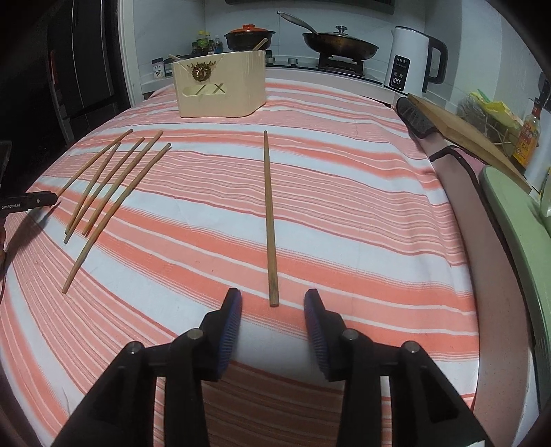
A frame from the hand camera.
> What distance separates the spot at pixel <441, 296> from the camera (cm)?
Around 11.1 centimetres.
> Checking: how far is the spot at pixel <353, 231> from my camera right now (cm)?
Around 15.9 centimetres.
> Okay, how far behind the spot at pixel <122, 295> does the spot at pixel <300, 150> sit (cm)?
Around 11.9 centimetres.
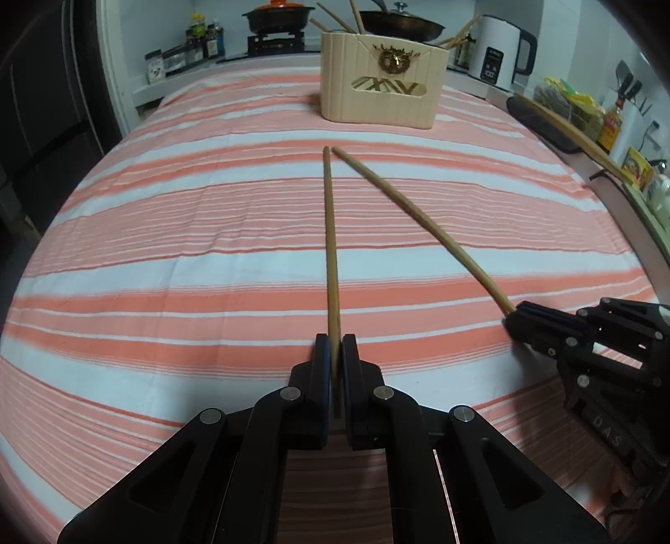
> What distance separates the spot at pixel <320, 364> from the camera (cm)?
Around 9.2 centimetres.
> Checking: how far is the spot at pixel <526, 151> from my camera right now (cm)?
Around 30.7 centimetres.
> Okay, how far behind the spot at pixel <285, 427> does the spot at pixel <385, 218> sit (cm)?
Around 11.6 centimetres.
